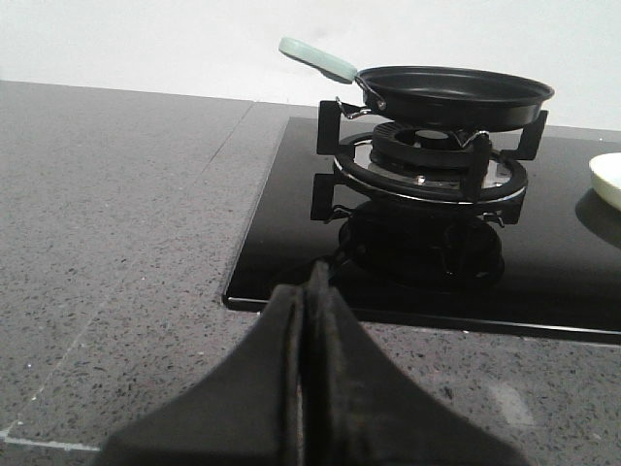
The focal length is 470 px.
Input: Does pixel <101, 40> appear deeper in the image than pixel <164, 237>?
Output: yes
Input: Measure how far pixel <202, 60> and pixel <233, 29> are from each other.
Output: approx. 0.065 m
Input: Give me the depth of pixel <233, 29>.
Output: approx. 0.678 m
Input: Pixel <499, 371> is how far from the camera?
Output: approx. 0.220 m
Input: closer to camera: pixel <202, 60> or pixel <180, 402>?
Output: pixel <180, 402>
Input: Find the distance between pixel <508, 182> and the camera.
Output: approx. 0.423 m
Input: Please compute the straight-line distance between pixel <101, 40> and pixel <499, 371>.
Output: approx. 0.687 m
